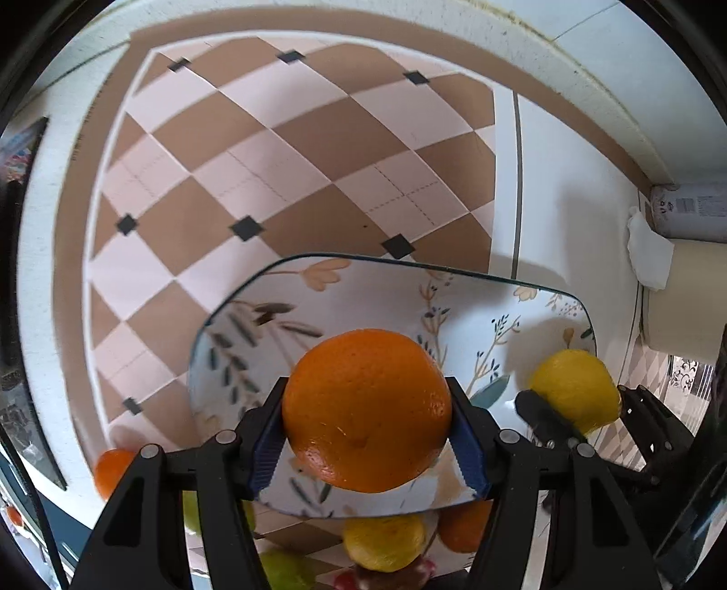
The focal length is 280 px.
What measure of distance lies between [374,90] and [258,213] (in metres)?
0.104

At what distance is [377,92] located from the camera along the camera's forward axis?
0.437 ft

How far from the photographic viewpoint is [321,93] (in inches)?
5.02

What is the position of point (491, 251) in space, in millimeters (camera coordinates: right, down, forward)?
(80, -36, 162)

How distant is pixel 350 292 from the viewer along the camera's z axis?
0.434 feet

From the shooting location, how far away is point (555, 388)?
0.417 feet

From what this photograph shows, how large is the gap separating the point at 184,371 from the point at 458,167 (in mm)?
207

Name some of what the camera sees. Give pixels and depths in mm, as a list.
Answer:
- tabletop (568,181): 168 mm
- floral plate (391,290): 134 mm

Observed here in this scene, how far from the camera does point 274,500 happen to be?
13.2 centimetres

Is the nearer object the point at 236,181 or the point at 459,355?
the point at 236,181

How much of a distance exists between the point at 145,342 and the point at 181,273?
0.051 metres

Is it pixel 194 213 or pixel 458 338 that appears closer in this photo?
pixel 194 213

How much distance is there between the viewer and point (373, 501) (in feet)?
0.494

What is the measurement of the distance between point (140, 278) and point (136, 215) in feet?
0.126

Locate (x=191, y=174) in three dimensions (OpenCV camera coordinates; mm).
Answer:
(-99, -76, 122)

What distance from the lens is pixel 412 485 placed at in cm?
16.1

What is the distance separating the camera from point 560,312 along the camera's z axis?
0.157 metres
